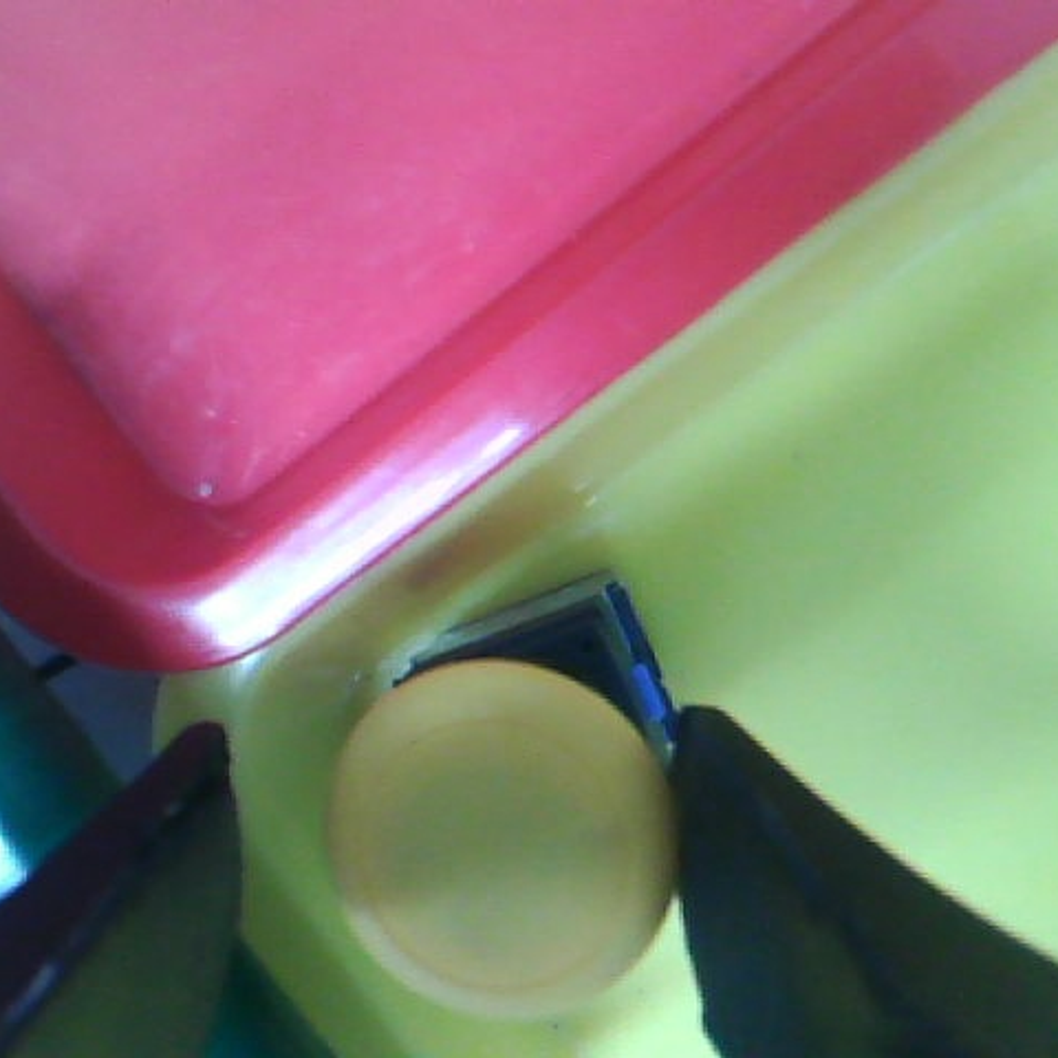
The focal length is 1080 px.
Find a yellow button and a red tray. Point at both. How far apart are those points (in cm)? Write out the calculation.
Yellow button: pixel (503, 849), depth ≈ 11.4 cm
Red tray: pixel (190, 292), depth ≈ 19.5 cm
Difference in the image plane ≈ 9.0 cm
Depth difference = 19.5 − 11.4 = 8.1 cm
Total distance = √(difference in the image plane² + depth difference²) = √(9.0² + 8.1²) = 12.1 cm
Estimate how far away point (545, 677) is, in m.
0.115
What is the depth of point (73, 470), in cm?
18.0
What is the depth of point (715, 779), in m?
0.097
